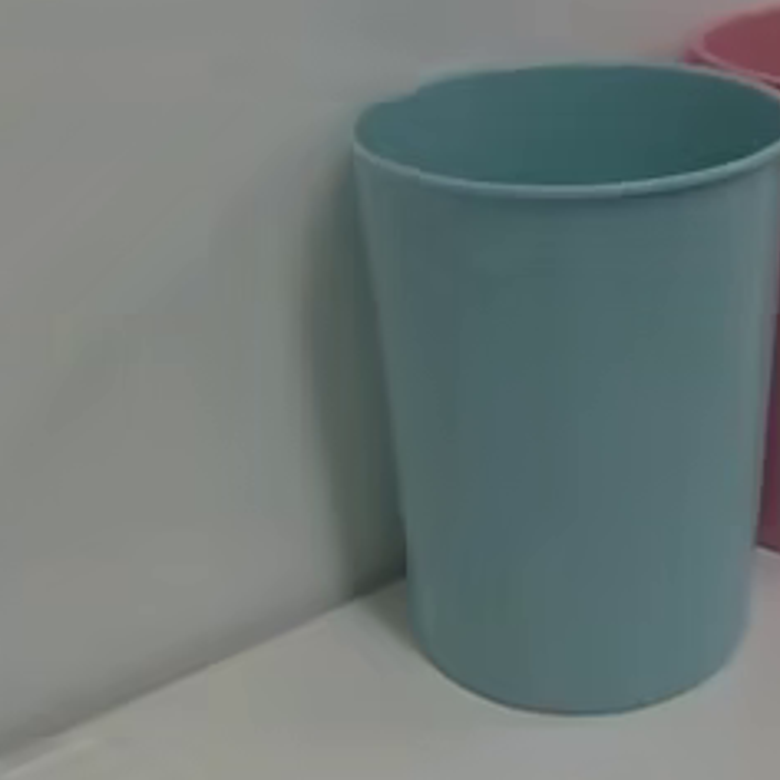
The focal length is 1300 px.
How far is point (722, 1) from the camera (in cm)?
59.4
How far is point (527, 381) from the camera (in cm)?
44.6
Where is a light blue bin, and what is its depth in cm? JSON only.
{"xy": [576, 322], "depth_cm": 43.1}
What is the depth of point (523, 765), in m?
0.509
